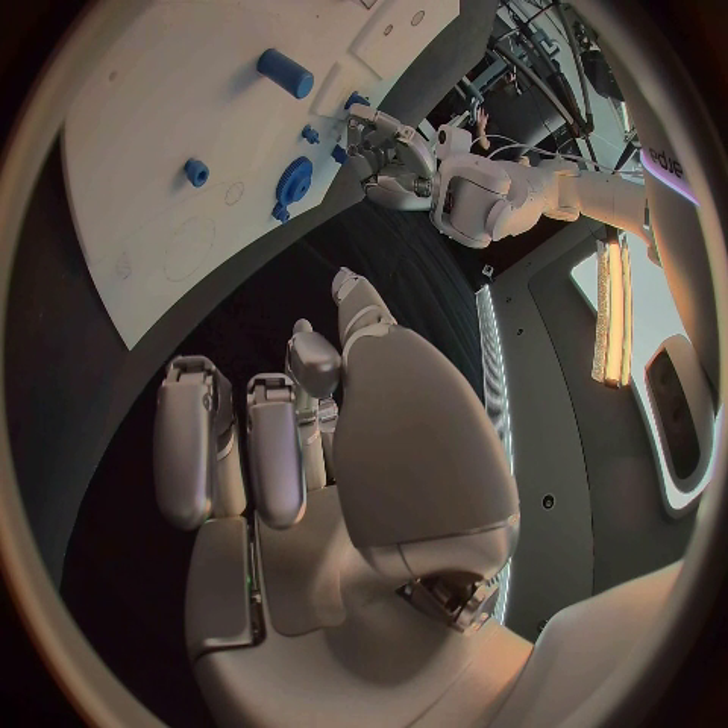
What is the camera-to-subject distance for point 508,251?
2224 millimetres

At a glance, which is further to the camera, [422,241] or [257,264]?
[422,241]

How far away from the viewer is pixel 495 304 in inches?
84.42

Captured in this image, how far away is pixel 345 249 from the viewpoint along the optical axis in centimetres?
91.9

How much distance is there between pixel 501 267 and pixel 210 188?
323.9 cm

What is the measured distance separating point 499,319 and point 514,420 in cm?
109.6

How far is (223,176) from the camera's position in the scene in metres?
0.126

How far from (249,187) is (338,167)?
0.220 metres

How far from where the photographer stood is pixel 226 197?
0.149 meters

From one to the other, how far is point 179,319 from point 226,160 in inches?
7.01

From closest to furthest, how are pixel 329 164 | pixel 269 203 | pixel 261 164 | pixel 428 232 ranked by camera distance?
pixel 261 164 → pixel 269 203 → pixel 329 164 → pixel 428 232

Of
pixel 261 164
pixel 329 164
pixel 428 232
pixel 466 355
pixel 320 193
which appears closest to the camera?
pixel 261 164

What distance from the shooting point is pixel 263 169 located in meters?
0.164

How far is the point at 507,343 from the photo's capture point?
66.60 inches

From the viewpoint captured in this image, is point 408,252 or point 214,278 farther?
point 408,252

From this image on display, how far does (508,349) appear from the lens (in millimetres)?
1647

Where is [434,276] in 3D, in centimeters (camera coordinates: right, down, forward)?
(68.4, -62.7, 170.5)

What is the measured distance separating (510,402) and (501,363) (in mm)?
393

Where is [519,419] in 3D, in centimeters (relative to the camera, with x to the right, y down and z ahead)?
(120.9, 33.8, 123.2)

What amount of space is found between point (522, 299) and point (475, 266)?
84.5 cm

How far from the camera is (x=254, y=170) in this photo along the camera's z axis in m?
0.155

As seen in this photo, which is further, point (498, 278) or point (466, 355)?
point (498, 278)

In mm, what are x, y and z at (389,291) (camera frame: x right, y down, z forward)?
(170, -322, 1113)
